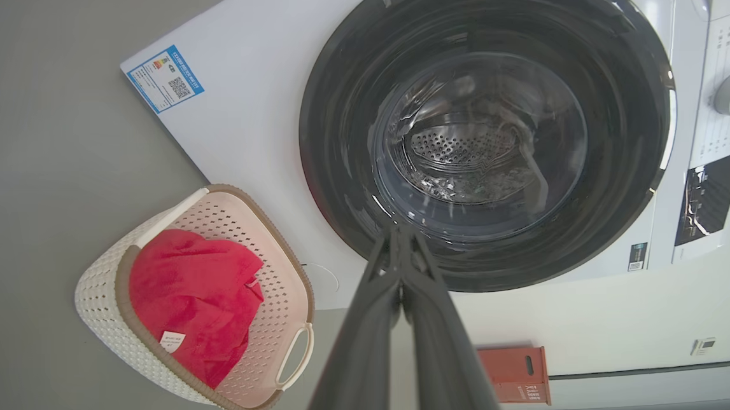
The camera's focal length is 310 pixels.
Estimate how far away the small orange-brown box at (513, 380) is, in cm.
145.2
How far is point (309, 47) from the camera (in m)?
0.380
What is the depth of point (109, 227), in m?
0.393
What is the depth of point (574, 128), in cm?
39.5
